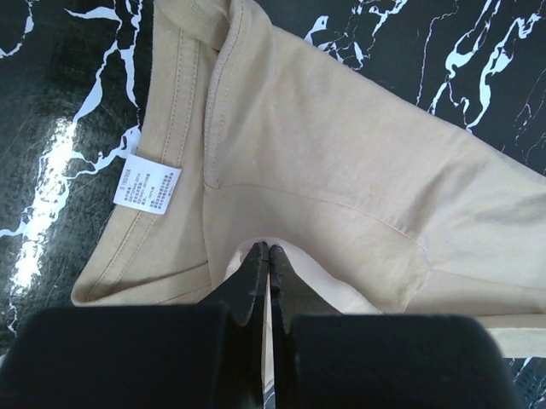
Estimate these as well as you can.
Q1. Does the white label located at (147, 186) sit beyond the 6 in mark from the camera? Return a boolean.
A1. true

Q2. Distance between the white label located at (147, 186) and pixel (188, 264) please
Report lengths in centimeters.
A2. around 6.5 cm

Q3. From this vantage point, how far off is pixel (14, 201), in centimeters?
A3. around 17.8 cm

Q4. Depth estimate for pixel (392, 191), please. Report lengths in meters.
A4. around 0.266 m

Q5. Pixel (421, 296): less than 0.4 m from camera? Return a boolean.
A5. true

